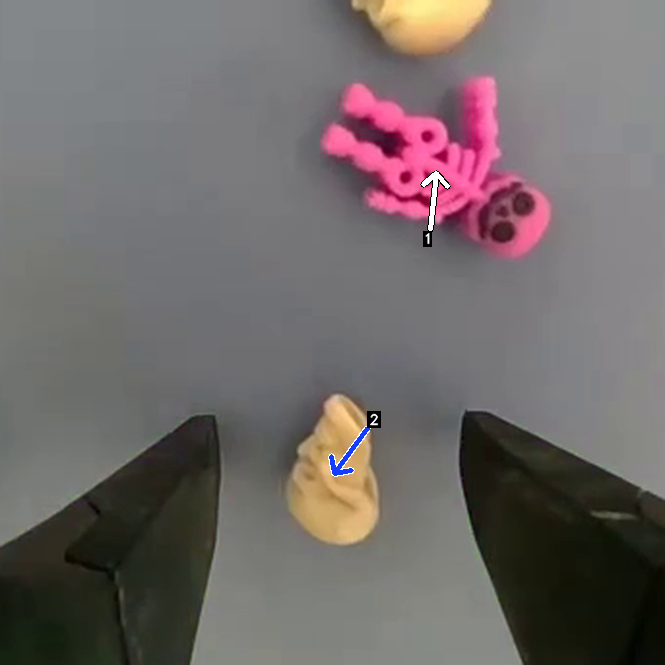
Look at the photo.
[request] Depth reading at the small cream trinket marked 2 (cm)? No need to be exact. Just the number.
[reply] 10
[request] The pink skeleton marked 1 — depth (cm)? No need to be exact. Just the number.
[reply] 9
